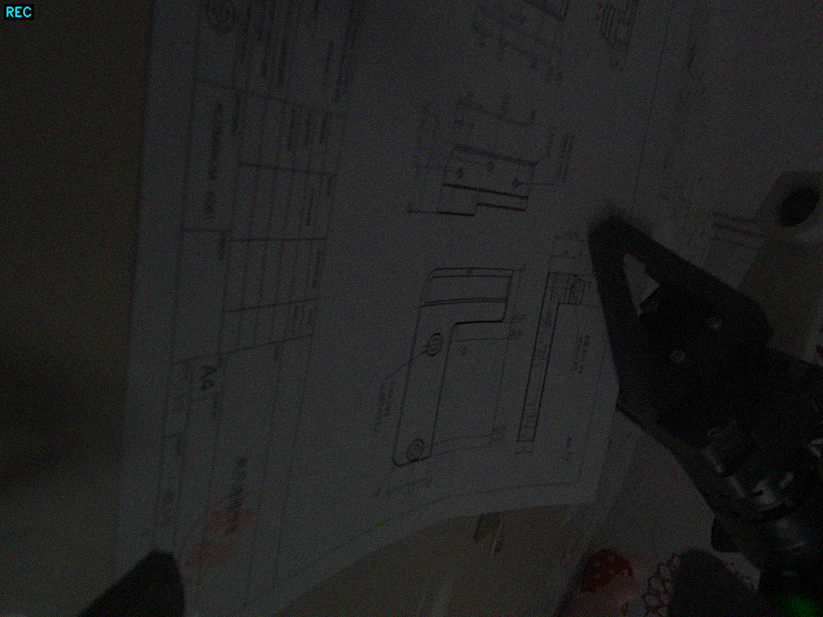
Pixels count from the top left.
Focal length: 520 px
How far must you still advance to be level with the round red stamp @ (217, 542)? Roughly 0.030 m.
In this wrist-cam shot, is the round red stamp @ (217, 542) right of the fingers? no
